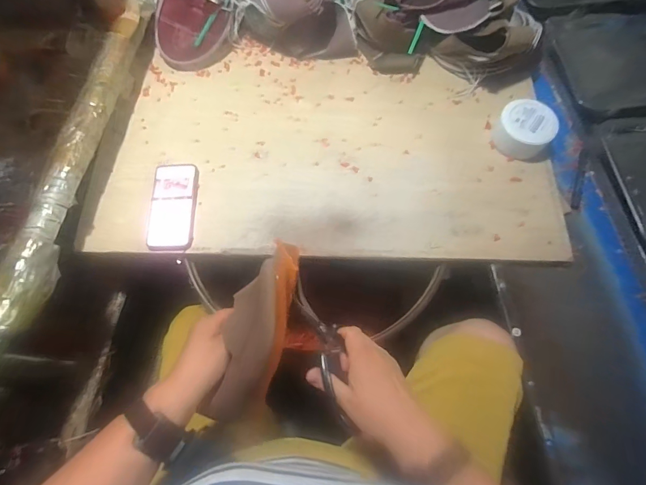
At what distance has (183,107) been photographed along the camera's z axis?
0.757 metres

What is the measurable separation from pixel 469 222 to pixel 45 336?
0.839 m

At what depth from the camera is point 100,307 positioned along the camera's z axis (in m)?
0.771

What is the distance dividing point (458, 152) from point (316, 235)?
33.9cm

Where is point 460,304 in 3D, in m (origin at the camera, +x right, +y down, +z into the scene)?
(0.260, 0.117, 0.683)

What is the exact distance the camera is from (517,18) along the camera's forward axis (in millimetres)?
767

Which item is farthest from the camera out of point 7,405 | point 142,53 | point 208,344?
point 142,53

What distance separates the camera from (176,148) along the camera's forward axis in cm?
73.2

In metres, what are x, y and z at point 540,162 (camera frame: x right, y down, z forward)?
(0.429, -0.157, 0.713)

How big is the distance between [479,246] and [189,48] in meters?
0.728

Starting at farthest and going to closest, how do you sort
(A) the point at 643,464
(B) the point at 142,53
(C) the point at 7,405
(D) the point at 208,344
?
(B) the point at 142,53
(C) the point at 7,405
(A) the point at 643,464
(D) the point at 208,344

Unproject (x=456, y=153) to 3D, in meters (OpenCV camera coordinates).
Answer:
(0.267, -0.179, 0.725)

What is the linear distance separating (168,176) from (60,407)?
0.508m

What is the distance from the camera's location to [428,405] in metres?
0.575

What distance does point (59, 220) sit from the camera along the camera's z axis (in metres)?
0.586

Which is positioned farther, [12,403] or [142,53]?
[142,53]

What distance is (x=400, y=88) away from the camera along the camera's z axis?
30.54 inches

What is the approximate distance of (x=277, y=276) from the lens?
383 millimetres

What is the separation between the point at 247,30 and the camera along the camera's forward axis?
33.16 inches

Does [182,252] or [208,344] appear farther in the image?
[182,252]

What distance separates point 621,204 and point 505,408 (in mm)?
461

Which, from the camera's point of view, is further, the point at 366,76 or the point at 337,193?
the point at 366,76

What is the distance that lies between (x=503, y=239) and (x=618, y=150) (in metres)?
0.598
